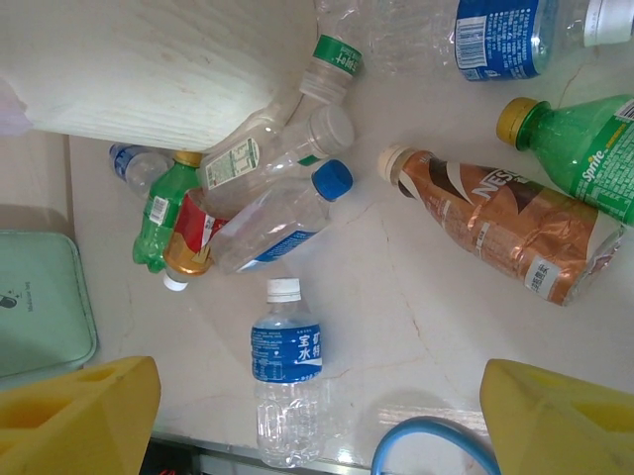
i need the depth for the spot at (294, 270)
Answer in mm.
396 millimetres
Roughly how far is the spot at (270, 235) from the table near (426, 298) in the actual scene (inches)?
6 inches
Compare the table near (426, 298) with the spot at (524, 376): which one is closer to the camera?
the spot at (524, 376)
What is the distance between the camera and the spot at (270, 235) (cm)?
35 centimetres
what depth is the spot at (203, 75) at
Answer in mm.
307 millimetres
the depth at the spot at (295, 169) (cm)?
35 centimetres
